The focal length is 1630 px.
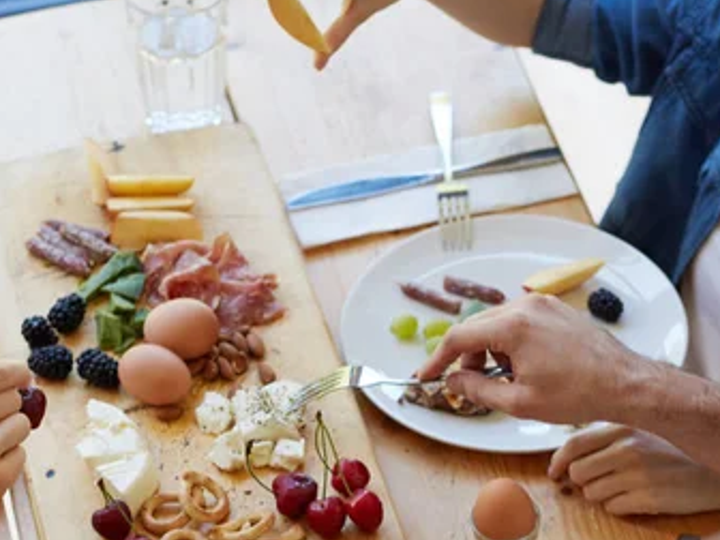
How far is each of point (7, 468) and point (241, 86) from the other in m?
0.93

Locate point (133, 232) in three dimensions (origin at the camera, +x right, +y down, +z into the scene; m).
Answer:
(-0.29, -0.05, 2.05)

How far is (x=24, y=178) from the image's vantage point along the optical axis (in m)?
2.14

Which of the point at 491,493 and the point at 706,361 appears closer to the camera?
the point at 491,493

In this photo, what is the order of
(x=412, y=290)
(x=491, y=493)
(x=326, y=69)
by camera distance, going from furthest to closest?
(x=326, y=69) > (x=412, y=290) > (x=491, y=493)

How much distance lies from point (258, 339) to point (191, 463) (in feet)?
0.65

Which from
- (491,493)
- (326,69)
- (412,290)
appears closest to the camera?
(491,493)

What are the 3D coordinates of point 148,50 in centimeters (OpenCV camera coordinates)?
(-29, -30, 224)

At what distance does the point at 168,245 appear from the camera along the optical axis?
203 cm

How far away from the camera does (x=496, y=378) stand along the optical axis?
183 centimetres

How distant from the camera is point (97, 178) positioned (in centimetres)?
210

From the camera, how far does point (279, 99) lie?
7.79 ft

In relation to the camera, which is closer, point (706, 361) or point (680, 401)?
point (680, 401)

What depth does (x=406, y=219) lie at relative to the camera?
2179 millimetres

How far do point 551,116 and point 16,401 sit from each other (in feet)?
7.32

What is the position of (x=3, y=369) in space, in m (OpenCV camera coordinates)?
(-0.35, 0.10, 1.61)

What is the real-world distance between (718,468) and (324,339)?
0.48 m

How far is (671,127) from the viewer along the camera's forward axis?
226 cm

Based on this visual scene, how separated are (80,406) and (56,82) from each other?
72 cm

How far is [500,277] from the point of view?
2.11 m

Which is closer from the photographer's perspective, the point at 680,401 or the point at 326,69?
the point at 680,401

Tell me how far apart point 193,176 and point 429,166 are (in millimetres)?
333

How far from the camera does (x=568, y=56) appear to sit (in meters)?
2.32
